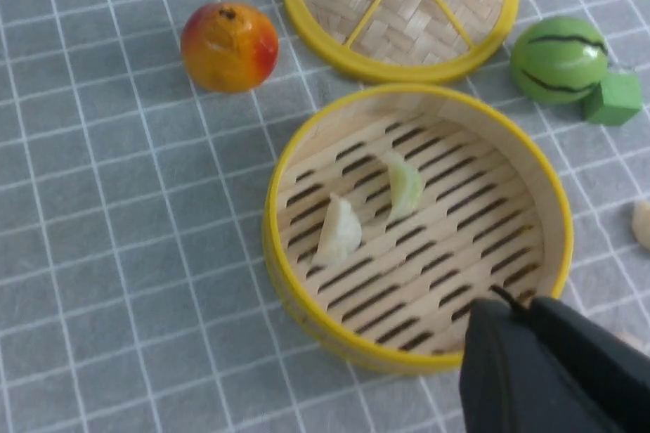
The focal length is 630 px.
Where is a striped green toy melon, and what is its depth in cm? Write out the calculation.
Location: (559, 60)
Endpoints: (559, 17), (559, 103)
Apparent size = 103 - 17 = 86 px
Physical size ≈ 7.3 cm
Depth = focal length · physical size / apparent size = 630 · 7.3 / 86 = 53.5 cm
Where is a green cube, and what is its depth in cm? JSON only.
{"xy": [612, 98], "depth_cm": 55.3}
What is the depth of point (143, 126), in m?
0.550
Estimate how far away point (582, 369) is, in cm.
9.4
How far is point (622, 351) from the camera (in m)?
0.094
